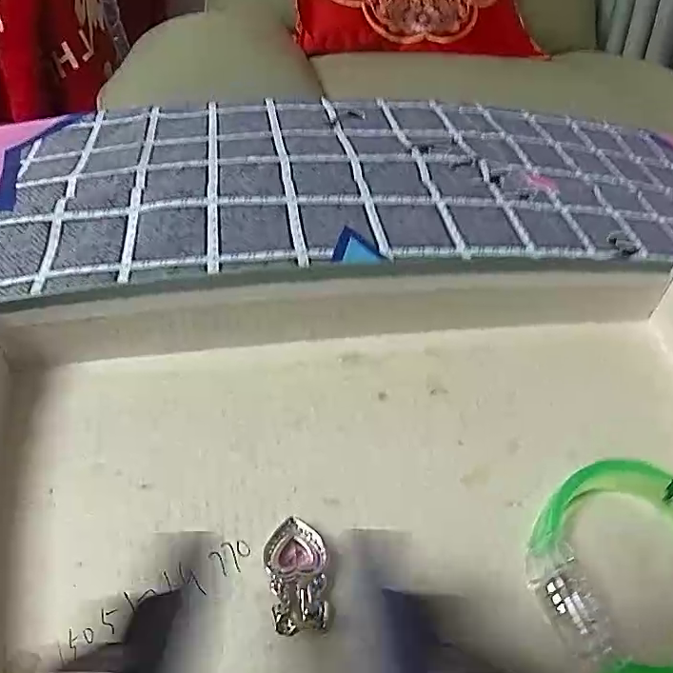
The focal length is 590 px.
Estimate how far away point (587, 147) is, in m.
0.358
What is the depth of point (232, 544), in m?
0.167
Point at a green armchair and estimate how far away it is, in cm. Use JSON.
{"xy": [605, 88], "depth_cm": 73.1}
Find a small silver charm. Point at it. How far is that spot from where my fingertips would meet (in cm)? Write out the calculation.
Where the fingertips would meet: at (280, 551), depth ≈ 13.1 cm
Small silver charm: at (293, 552), depth ≈ 15.8 cm
Ahead = object depth − fingertip depth = 15.8 − 13.1 = 2.7 cm
Right of the fingertips ≈ 0.4 cm
Down from the fingertips ≈ 0.8 cm
Straight-line distance = √(ahead² + right² + down²) = √(2.7² + 0.4² + 0.8²) = 2.8 cm
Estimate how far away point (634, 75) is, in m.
0.736
